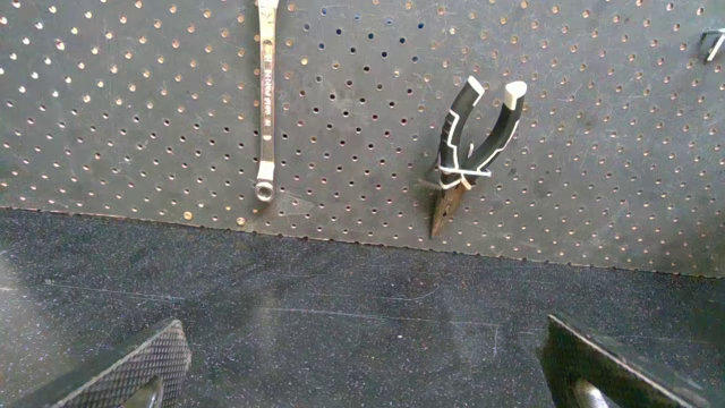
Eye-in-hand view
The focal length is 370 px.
What planar move lines the claw up with the wrench @ 264,102, no forward motion (centimeters)? Number only. Use signs: + is right and up. -9.2, 1.3
If the hand keeps moving straight where it points, how far until the fingertips are level with the wrench @ 264,102 (centimeters)? Number only. 24.0
